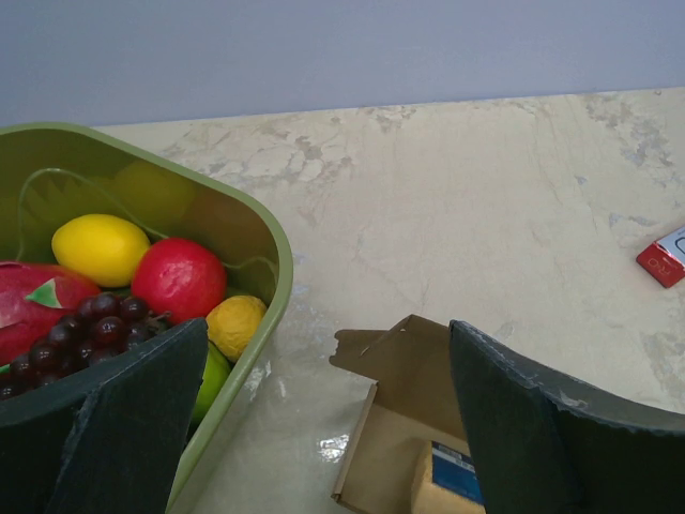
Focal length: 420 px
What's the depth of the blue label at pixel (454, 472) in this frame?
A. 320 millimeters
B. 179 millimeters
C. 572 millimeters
A
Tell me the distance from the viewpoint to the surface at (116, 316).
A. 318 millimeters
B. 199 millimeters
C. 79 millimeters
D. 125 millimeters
A
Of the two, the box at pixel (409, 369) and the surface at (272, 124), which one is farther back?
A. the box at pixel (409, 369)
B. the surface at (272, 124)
B
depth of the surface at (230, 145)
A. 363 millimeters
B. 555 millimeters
B
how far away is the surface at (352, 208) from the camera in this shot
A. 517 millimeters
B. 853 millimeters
A
